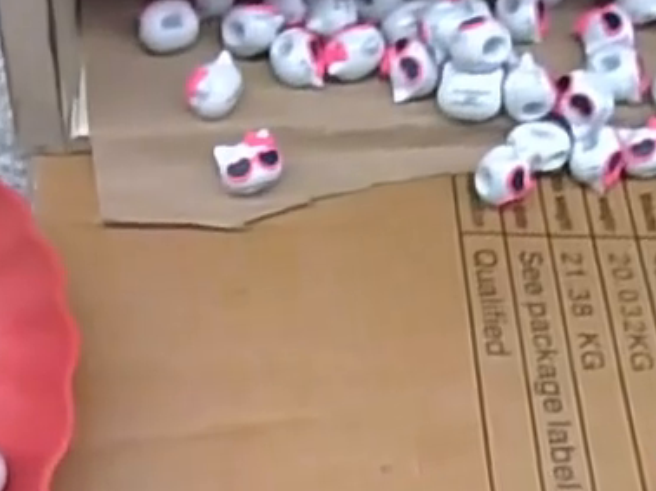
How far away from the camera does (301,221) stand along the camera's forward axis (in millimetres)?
440

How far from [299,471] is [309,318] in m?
0.063

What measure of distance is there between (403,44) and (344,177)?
0.064 meters

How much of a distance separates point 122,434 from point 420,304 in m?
0.127

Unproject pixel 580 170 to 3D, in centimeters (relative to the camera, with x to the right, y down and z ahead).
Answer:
(10.6, -3.1, 45.7)

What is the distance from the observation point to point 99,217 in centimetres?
43.5

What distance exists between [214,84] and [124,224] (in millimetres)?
70

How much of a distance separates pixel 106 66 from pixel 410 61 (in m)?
0.133

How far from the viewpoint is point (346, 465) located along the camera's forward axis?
38.5cm

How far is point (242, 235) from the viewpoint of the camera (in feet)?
1.430

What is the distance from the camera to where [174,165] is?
0.446 meters

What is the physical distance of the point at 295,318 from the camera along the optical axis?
419mm

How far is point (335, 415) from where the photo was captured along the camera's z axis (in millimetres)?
396

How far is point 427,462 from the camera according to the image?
1.267 ft

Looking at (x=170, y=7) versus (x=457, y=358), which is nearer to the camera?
(x=457, y=358)

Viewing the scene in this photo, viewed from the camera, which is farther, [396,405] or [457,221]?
[457,221]

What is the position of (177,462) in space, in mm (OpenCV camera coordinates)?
(-55, 80, 387)

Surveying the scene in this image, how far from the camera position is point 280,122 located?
45.0 cm

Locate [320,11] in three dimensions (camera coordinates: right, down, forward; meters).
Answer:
(-0.004, -0.104, 0.473)

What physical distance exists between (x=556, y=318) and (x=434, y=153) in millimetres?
88

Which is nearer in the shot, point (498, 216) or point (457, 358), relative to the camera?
point (457, 358)
